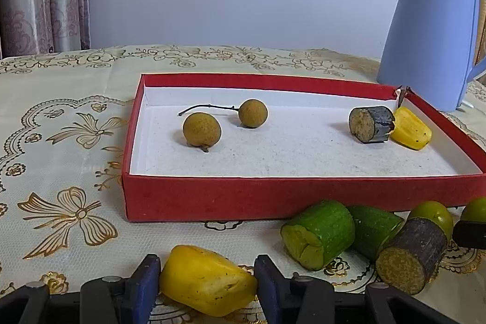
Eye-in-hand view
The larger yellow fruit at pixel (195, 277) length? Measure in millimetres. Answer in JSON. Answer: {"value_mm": 40}
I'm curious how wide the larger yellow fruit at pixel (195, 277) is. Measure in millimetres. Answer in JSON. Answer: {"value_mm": 26}
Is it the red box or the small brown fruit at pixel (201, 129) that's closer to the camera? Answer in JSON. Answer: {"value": "red box"}
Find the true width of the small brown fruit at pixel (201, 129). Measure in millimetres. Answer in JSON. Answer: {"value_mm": 31}
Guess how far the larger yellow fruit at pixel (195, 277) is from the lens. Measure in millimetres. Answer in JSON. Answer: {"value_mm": 140}
